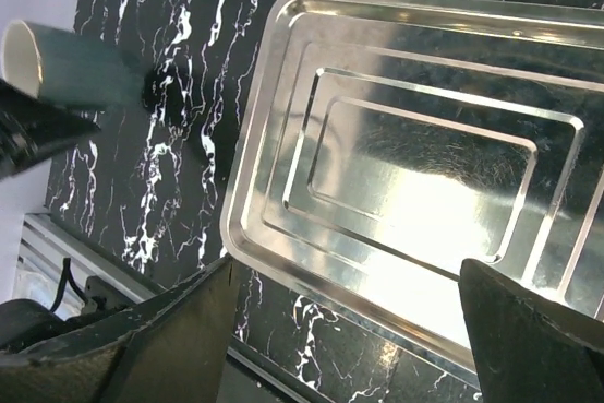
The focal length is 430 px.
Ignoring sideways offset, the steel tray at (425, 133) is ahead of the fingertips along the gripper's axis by 6.9 in.
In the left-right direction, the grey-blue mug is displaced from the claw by 11.0 in to the left.
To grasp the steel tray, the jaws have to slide right.
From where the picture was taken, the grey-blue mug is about 16.1 in away.
